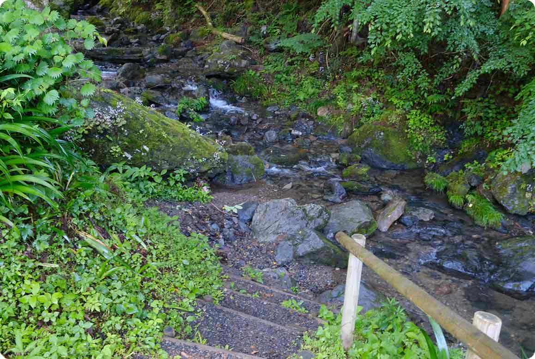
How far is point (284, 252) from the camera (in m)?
5.582
